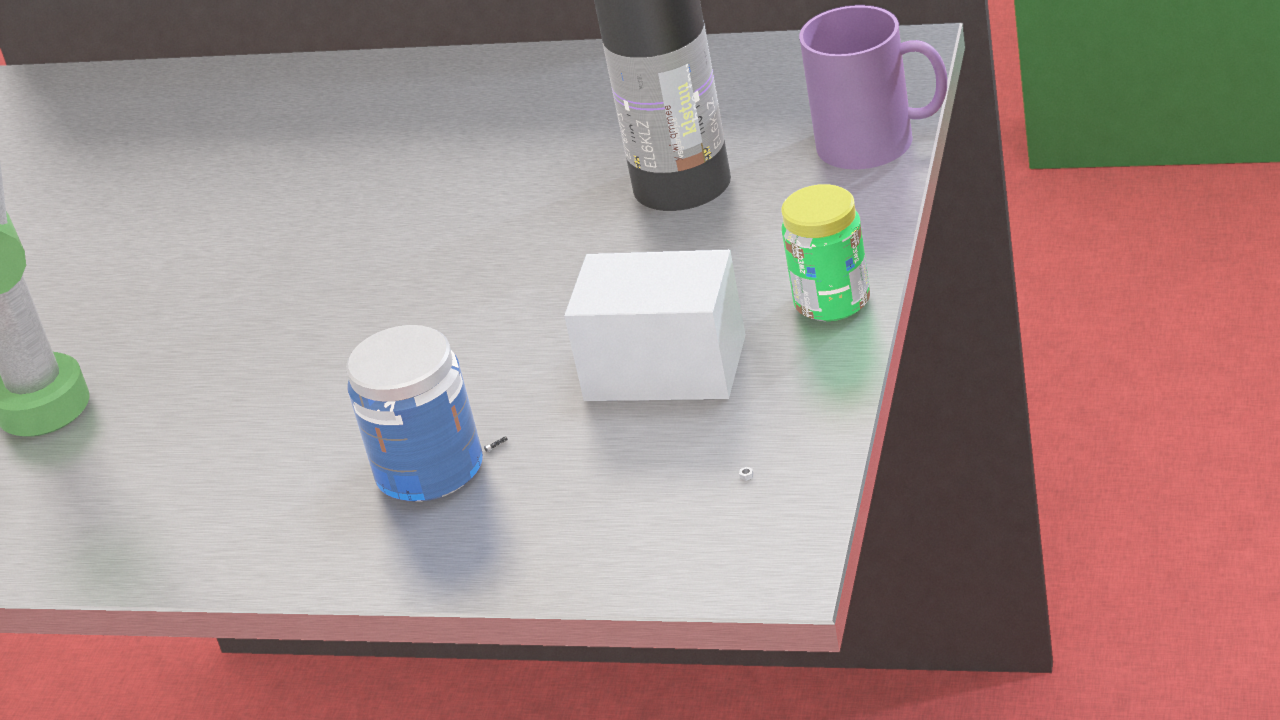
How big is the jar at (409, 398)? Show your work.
Physical size ≈ 13.3 cm
Endpoints: (389, 329), (439, 497)
Size in the image = sqrt((439 - 389)^2 + (497 - 329)^2) = 175 px
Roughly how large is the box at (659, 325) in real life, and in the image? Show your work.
Physical size ≈ 14.3 cm
Endpoints: (567, 329), (742, 323)
Size in the image = sqrt((742 - 567)^2 + (329 - 323)^2) = 175 px
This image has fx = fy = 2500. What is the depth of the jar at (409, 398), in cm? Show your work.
Depth = focal length * physical size / size in the image = 2500 * 13.3 / 175 = 190.0 cm
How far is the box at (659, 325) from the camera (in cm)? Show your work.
Depth = focal length * physical size / size in the image = 2500 * 14.3 / 175 = 204.3 cm
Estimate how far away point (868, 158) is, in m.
2.181
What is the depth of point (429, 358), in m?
1.871
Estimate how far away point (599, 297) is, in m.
1.946
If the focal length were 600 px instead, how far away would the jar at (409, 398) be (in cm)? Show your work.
Depth = focal length * physical size / size in the image = 600 * 13.3 / 175 = 45.6 cm
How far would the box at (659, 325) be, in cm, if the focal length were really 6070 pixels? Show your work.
Depth = focal length * physical size / size in the image = 6070 * 14.3 / 175 = 496.0 cm
